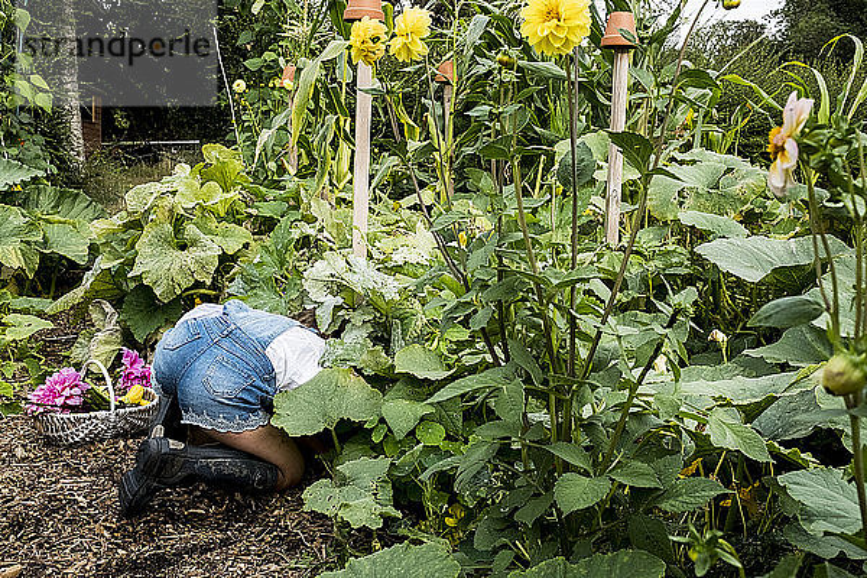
What gripper opening do I need for the black rubber boot seen at column 190, row 470 in centimeters? Answer: 9 cm
Please estimate how far the black rubber boot seen at column 190, row 470 lies from the green leaf seen at column 763, row 255. (Unit: centimeters) Answer: 146 cm
depth from camera for the green leaf seen at column 763, row 255
(Unit: centimeters) Answer: 237 cm
How big is the green leaf seen at column 763, row 255 along its longest side in centimeters? Answer: 29 cm
I'm wondering how far the girl kneeling in garden seen at column 223, row 402 is from the wicker basket seen at column 97, row 419. (Unit: centimeters) Answer: 55 cm
